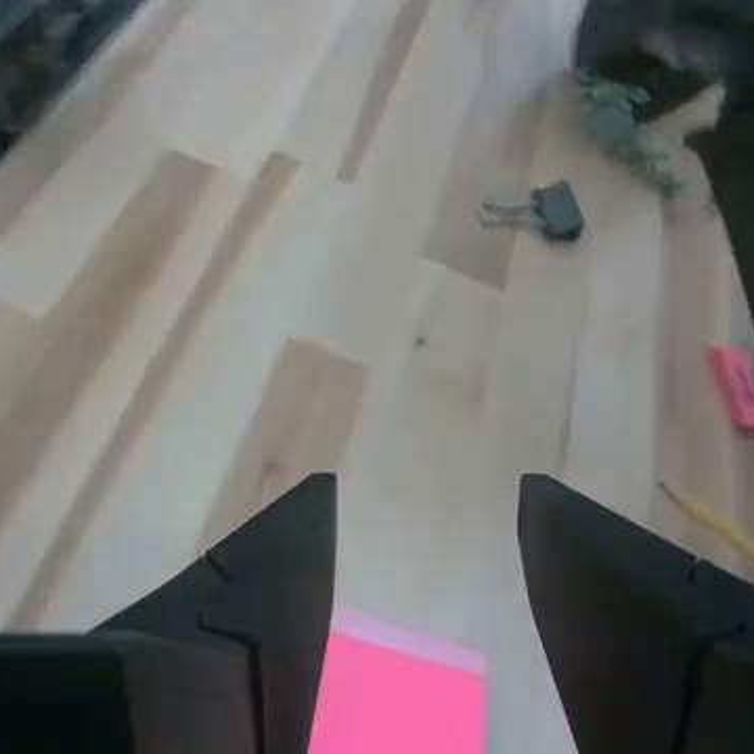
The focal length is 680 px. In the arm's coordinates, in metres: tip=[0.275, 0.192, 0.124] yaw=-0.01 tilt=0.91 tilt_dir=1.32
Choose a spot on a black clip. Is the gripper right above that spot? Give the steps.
Black clip: at (535, 206)
Spot straight below the gripper: (270, 640)
Offset right in the image ≈ 0.131 m
Offset up in the image ≈ 0.235 m
Image right, in the arm's axes = (cos(yaw), sin(yaw)) = (cos(-0.01), sin(-0.01)) = (1.000, -0.010)
Image up, in the arm's axes = (-sin(yaw), cos(yaw)) = (0.010, 1.000)
Move = offset right · image right + offset up · image up = 0.131 · (1.000, -0.010) + 0.235 · (0.010, 1.000) = (0.133, 0.234) m
Goal = tip + move = (0.275, 0.192) + (0.133, 0.234) = (0.408, 0.426) m
Distance to move = √(0.133² + 0.234²) = 0.269 m
Lined up (within 0.02 m)? 0.269 ≥ 0.02, so no
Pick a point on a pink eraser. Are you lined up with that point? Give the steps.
Pink eraser: at (742, 388)
Spot straight below the gripper: (270, 640)
Offset right in the image ≈ 0.236 m
Offset up in the image ≈ 0.134 m
Image right, in the arm's axes = (cos(yaw), sin(yaw)) = (cos(-0.01), sin(-0.01)) = (1.000, -0.010)
Image up, in the arm's axes = (-sin(yaw), cos(yaw)) = (0.010, 1.000)
Move = offset right · image right + offset up · image up = 0.236 · (1.000, -0.010) + 0.134 · (0.010, 1.000) = (0.237, 0.132) m
Goal = tip + move = (0.275, 0.192) + (0.237, 0.132) = (0.512, 0.324) m
Distance to move = √(0.237² + 0.132²) = 0.271 m
Lined up (within 0.02 m)? 0.271 ≥ 0.02, so no
